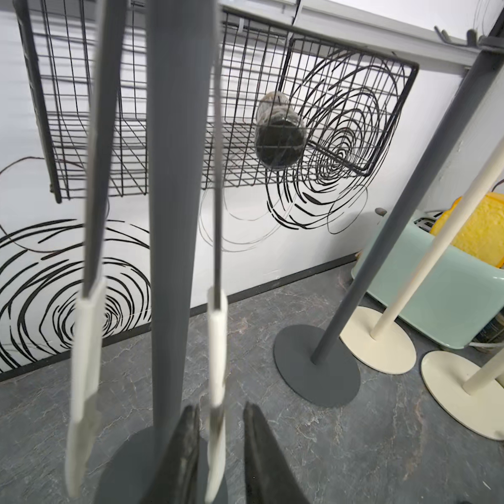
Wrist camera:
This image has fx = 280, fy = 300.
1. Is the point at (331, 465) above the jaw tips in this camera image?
no
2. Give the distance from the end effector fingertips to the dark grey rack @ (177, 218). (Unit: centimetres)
6.6
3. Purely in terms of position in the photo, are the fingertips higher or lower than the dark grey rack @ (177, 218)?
lower
